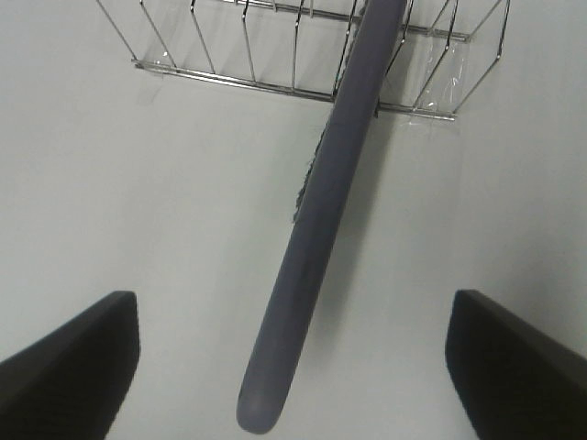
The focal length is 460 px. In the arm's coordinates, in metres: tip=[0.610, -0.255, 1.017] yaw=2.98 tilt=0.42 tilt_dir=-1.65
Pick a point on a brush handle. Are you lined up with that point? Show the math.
Brush handle: pixel (290, 307)
Going straight down, the gripper lands at: (297, 269)
Error right in the image ≈ -0.004 m
Error up in the image ≈ -0.022 m
Image right, in the arm's axes = (cos(yaw), sin(yaw)) = (cos(2.98), sin(2.98)) = (-0.987, 0.161)
Image up, in the arm's axes = (-sin(yaw), cos(yaw)) = (-0.161, -0.987)
Move = error right · image right + error up · image up = -0.004 · (-0.987, 0.161) + (-0.022) · (-0.161, -0.987) = (0.007, 0.021) m
New position = tip + move = (0.610, -0.255) + (0.007, 0.021) = (0.617, -0.234) m
Length of the move = √(0.007² + 0.021²) = 0.022 m
Lined up (within 0.02 m)? 0.022 ≥ 0.02, so no
